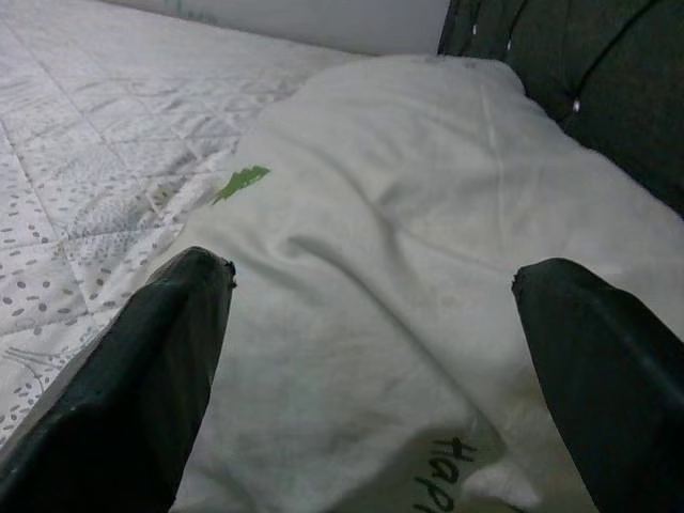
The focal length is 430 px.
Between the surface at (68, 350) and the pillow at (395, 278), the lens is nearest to the pillow at (395, 278).
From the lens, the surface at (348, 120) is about 30 cm away.
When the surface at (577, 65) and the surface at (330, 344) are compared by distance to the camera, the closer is the surface at (330, 344).
